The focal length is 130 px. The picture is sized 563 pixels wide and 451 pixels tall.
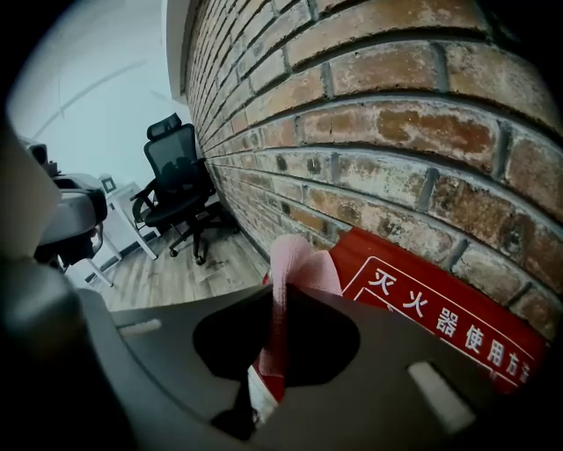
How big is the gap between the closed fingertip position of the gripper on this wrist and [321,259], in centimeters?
5.2

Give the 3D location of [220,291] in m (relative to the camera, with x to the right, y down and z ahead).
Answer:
(-0.368, 0.415, 0.701)

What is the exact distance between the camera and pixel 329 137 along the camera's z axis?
155 millimetres

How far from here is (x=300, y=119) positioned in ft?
0.568

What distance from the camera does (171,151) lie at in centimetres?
91.7

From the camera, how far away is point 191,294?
699 millimetres

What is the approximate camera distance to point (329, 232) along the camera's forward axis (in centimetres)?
24.7

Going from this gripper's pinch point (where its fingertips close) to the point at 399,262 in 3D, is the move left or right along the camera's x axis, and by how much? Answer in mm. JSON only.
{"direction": "right", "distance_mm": 133}

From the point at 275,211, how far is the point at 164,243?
63.20 inches

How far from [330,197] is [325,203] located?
17 millimetres

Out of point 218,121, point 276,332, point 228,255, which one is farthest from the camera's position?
point 228,255

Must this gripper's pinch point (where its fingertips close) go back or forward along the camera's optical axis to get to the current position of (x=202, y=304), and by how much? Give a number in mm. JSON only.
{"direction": "back", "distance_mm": 50}

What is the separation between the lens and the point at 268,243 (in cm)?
63.9

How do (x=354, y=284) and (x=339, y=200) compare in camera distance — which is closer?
(x=354, y=284)

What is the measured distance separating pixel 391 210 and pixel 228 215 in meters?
1.355

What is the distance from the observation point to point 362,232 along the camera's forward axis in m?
0.158

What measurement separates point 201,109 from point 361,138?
36.27 inches

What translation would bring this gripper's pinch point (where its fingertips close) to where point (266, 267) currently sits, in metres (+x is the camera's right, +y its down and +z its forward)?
(-0.085, 0.229, 0.685)

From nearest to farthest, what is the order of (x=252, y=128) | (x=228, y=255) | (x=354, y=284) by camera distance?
(x=354, y=284) < (x=252, y=128) < (x=228, y=255)

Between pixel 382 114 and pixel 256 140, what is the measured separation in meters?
0.278

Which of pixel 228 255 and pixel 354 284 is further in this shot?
pixel 228 255

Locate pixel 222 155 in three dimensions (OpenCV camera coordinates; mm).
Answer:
(-306, -339, 607)

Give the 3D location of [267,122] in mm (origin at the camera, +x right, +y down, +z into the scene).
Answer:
(-28, -200, 233)

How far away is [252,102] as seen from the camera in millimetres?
234

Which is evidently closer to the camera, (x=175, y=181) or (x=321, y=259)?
(x=321, y=259)

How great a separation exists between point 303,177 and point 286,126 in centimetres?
9.6

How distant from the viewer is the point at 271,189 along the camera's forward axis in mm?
355
